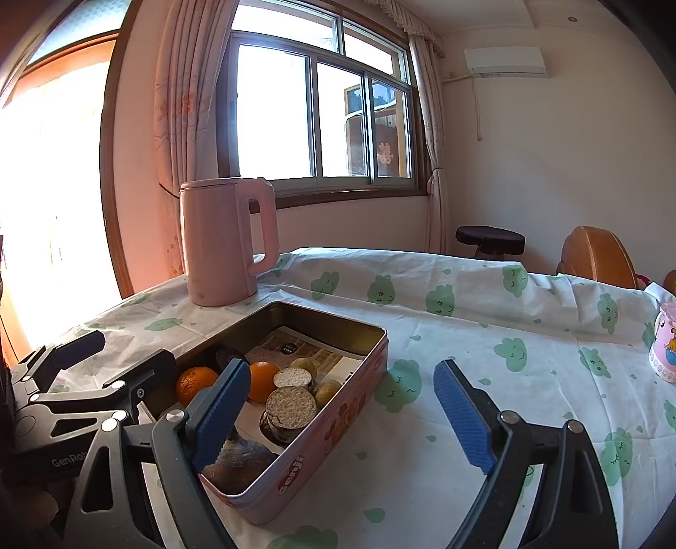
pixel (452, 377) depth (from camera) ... 9.1 centimeters
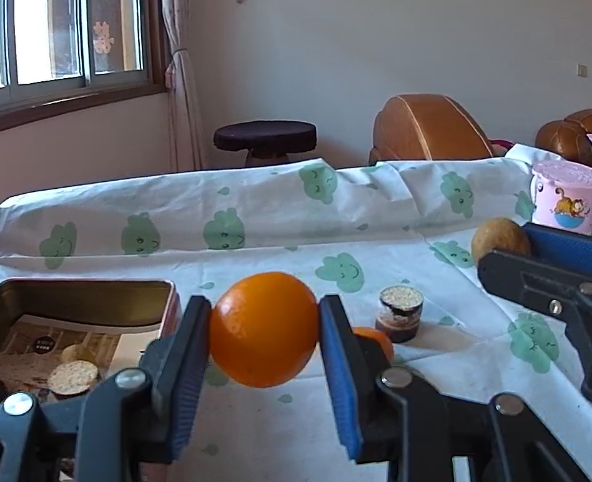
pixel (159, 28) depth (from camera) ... 196.7 centimeters
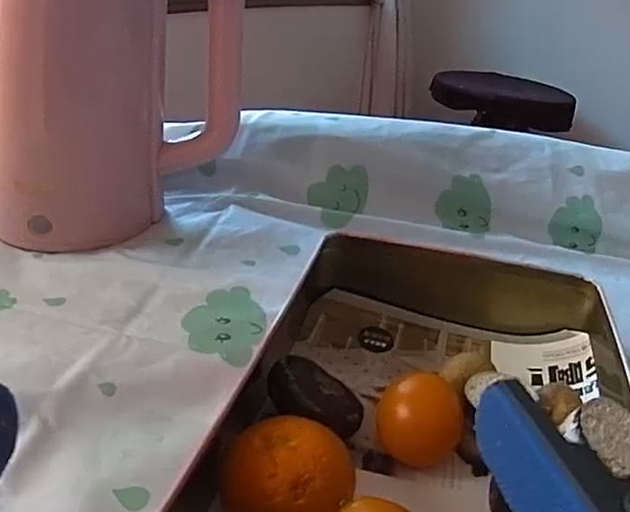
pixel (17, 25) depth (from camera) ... 27.9 centimeters
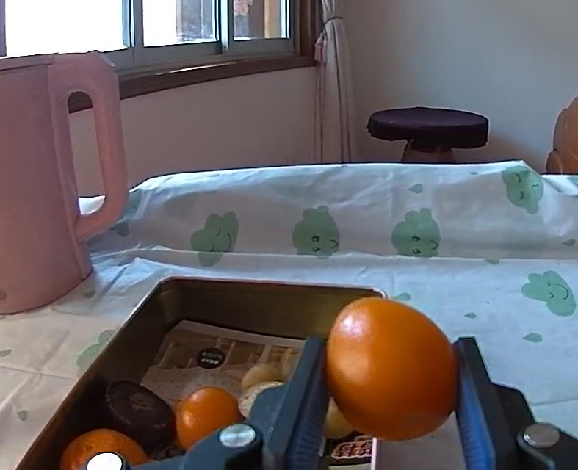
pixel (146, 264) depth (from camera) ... 41.0 centimeters
